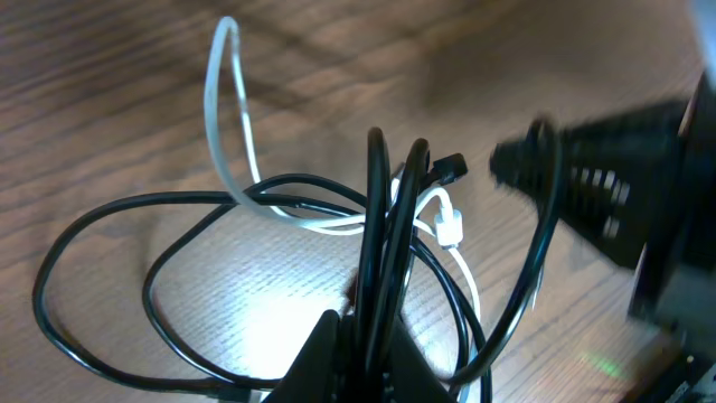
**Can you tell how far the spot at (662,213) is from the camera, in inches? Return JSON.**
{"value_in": 5.2}

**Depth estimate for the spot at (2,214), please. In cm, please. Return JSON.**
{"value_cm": 18.3}

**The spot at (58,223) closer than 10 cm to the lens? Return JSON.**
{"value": false}

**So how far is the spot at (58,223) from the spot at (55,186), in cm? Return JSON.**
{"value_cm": 2.0}

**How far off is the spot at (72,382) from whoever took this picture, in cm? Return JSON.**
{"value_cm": 19.9}

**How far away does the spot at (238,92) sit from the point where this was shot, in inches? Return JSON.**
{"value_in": 8.5}

